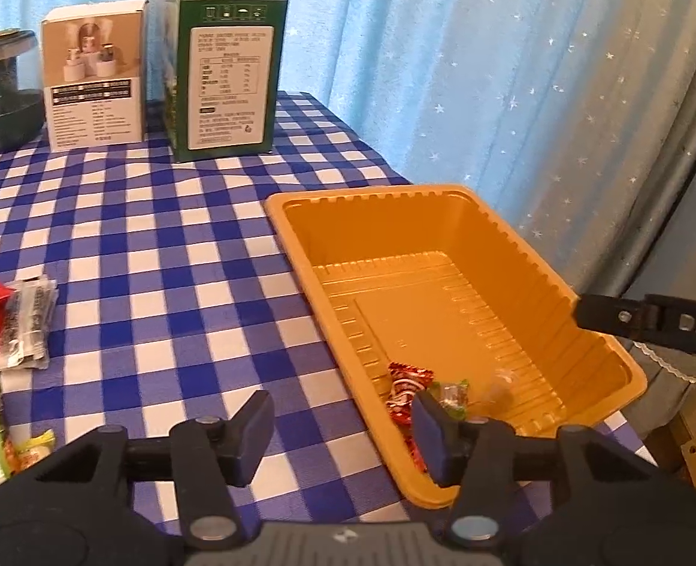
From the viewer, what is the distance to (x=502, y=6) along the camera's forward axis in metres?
0.715

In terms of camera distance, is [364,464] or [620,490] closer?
[620,490]

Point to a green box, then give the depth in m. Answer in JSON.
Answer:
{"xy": [225, 77], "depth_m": 0.460}

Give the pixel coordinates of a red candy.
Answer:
(408, 383)

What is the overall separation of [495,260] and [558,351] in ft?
0.350

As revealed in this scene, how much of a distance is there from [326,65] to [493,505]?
33.10 inches

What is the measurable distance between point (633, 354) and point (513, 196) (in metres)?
0.557

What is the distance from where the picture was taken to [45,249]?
0.351m

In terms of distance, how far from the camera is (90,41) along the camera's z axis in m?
0.422

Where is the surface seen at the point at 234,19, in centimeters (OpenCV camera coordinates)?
(-12.3, -28.9, 41.8)

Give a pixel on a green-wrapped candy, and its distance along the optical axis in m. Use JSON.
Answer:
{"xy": [453, 392], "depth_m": 0.303}

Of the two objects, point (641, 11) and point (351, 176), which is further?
point (641, 11)

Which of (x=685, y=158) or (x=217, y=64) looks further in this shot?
(x=685, y=158)

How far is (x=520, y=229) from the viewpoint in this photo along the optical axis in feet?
3.975

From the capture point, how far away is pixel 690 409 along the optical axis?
3.354ft

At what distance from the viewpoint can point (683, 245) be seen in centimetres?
91.8

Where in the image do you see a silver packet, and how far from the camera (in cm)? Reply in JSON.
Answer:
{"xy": [24, 329], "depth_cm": 26.4}

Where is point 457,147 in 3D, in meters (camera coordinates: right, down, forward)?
(0.240, -0.296, 0.927)

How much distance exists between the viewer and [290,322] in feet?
1.157

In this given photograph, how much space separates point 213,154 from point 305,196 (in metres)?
0.212

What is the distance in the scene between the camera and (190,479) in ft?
0.234

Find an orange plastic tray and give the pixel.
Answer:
[297,224]

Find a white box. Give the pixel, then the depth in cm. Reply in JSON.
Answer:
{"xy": [93, 80], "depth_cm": 45.5}
